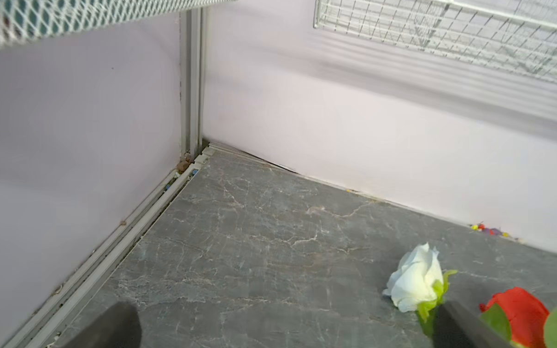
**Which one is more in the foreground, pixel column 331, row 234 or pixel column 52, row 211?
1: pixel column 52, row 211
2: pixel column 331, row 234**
1

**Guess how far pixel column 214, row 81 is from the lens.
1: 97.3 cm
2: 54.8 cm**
2

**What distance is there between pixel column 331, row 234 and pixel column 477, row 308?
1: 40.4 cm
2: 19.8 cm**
2

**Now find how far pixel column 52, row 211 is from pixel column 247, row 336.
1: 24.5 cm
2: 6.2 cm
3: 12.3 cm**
1

